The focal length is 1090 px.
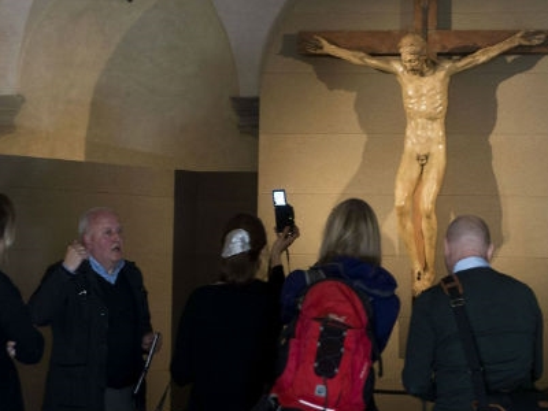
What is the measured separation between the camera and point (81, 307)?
12.5ft

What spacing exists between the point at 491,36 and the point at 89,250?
395 cm

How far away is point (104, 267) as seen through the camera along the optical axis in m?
3.98

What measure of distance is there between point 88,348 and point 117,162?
4.48 metres

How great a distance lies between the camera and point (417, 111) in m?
6.94

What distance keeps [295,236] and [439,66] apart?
2.95m

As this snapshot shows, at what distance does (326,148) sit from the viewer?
7.71m

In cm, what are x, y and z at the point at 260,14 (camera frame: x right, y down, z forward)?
(-10, -141, 807)

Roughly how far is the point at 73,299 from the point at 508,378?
1.53 meters

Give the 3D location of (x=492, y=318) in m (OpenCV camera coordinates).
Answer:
(0.63, 0.33, 3.14)

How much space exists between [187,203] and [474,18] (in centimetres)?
246

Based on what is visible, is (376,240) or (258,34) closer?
(376,240)

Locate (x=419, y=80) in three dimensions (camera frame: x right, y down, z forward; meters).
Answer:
(0.93, -0.80, 6.92)

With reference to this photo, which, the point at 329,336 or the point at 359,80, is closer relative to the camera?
the point at 329,336

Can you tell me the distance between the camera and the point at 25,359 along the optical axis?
344cm

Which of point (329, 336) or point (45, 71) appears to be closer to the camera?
point (329, 336)

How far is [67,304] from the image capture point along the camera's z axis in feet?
12.4

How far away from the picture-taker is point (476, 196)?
7.57 m

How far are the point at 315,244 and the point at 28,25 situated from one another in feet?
8.38

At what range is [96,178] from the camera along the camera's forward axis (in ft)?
24.5

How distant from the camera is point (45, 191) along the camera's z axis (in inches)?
282
